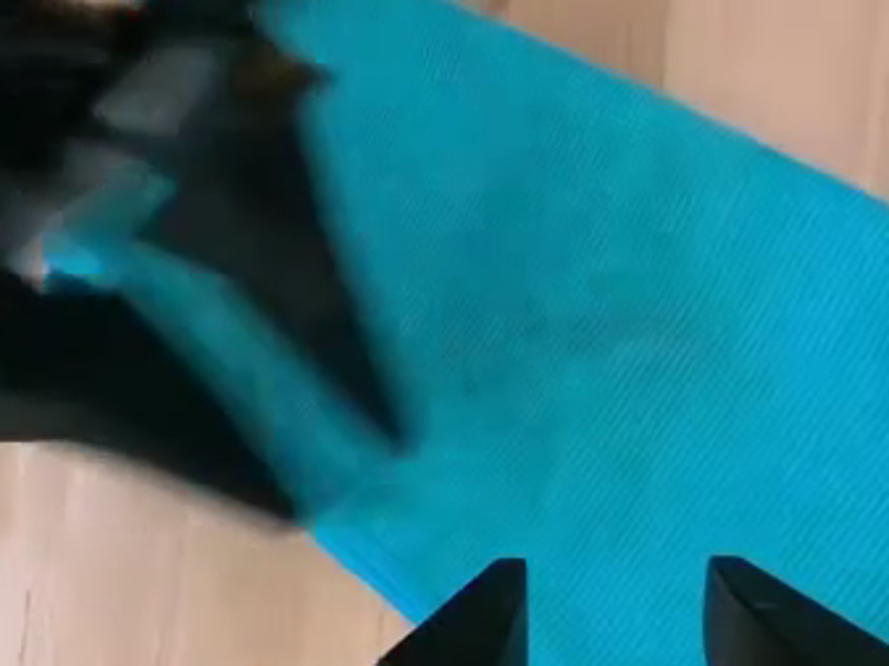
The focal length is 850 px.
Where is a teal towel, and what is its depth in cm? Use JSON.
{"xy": [721, 369], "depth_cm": 20.0}
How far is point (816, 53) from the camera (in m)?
0.20
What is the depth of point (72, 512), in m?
0.28
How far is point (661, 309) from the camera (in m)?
0.21
